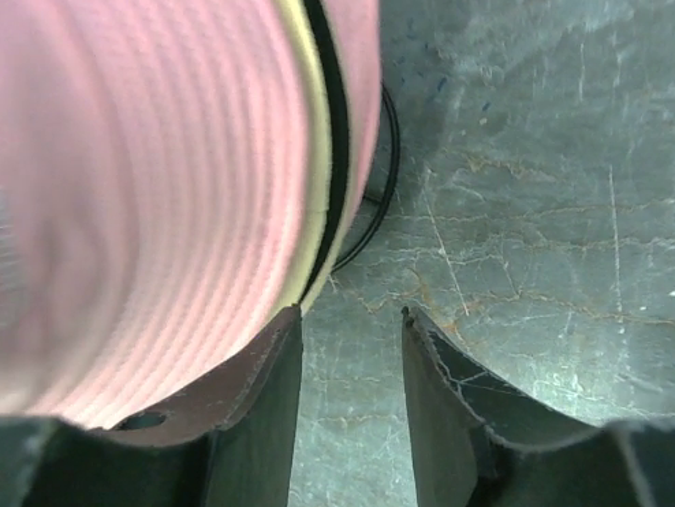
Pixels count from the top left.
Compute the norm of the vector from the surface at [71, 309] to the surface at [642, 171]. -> Close to 8.5 inches.
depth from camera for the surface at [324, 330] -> Maybe 12.9 inches.
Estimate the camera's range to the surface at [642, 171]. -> Roughly 8.5 inches from the viewpoint.
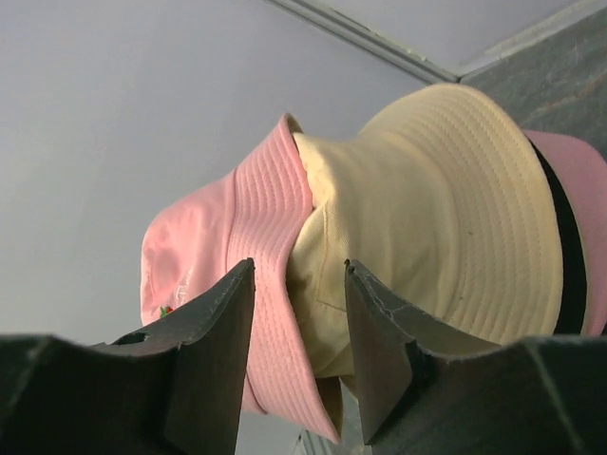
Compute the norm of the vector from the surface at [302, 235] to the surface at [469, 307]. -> Close to 4.0 inches.
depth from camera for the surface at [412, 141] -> Maybe 9.5 inches.
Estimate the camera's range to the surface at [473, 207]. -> Roughly 8.5 inches from the viewpoint.
